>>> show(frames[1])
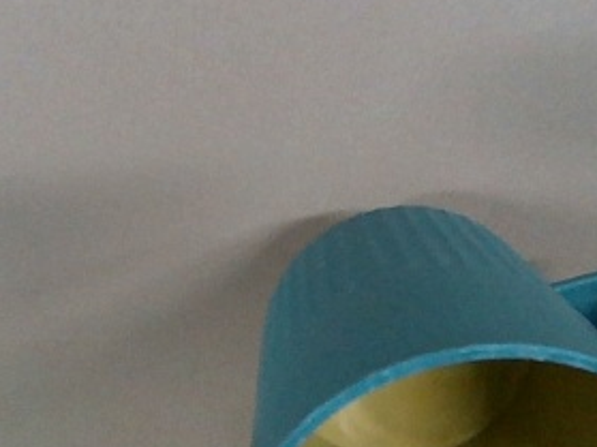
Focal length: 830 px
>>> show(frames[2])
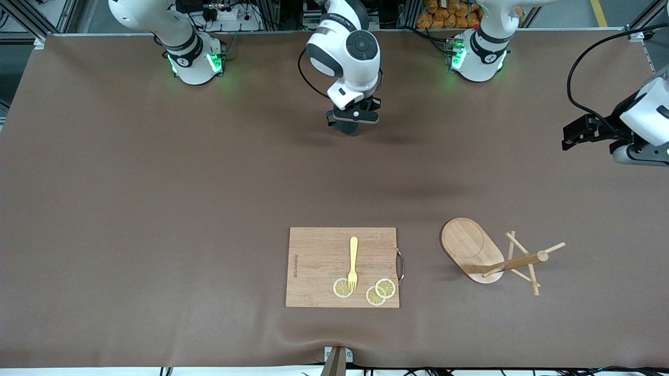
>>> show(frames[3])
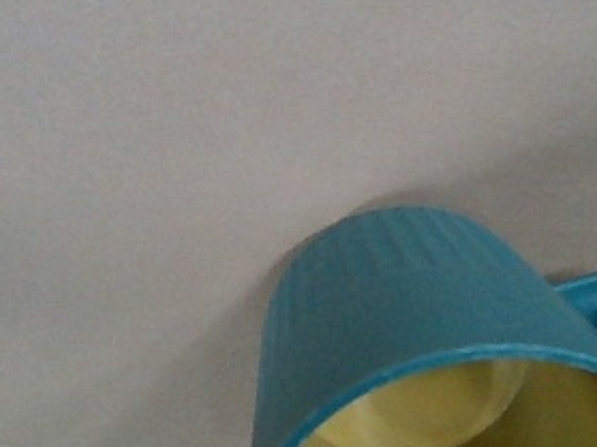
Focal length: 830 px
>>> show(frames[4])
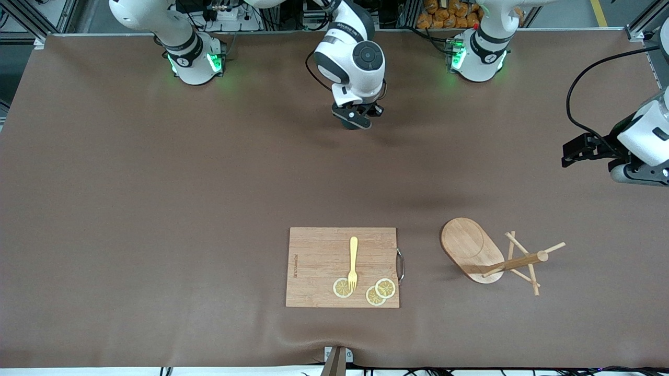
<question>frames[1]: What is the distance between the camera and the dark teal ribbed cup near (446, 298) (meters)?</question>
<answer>0.149</answer>
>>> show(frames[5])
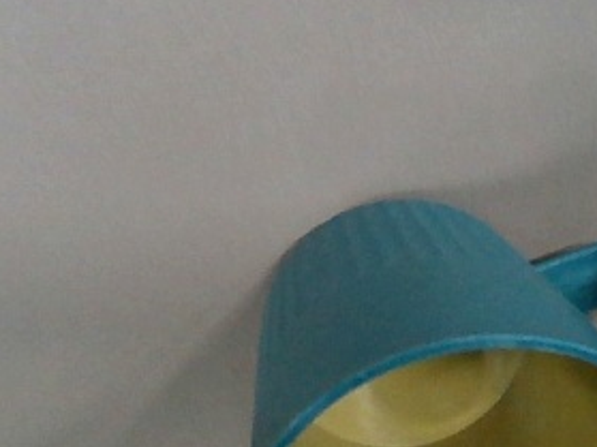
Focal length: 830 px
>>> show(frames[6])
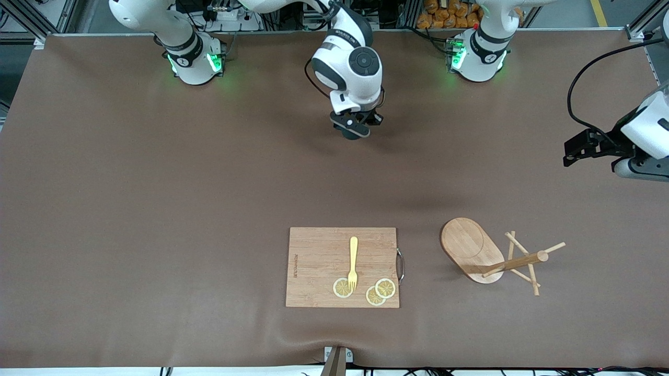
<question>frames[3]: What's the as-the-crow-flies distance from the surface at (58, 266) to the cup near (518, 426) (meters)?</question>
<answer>0.130</answer>
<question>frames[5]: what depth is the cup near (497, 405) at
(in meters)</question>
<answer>0.232</answer>
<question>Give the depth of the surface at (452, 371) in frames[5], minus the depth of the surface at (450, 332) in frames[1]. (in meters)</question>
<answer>0.097</answer>
